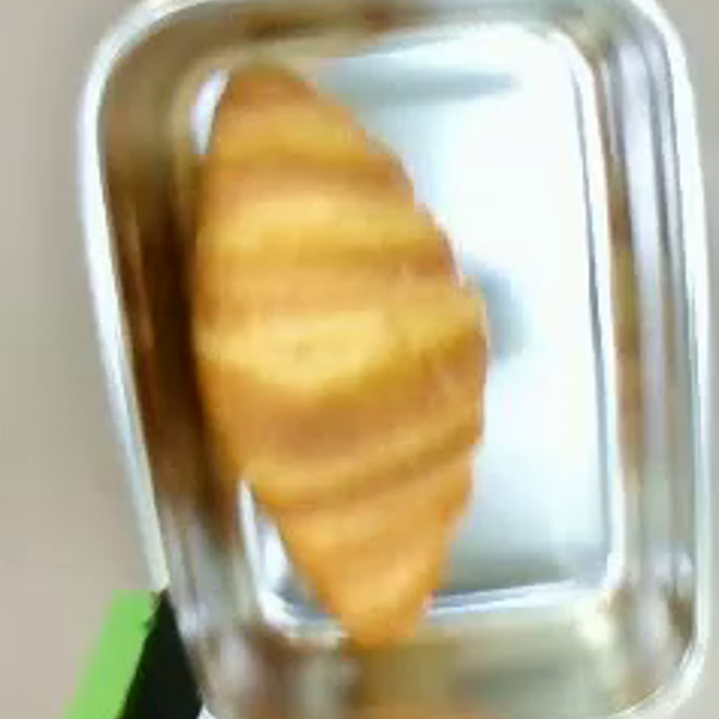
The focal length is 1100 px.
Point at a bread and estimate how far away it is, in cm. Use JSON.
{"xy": [336, 315], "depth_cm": 23.7}
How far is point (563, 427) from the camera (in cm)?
28.6
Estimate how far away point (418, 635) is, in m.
0.295
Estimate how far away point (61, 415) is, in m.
0.290
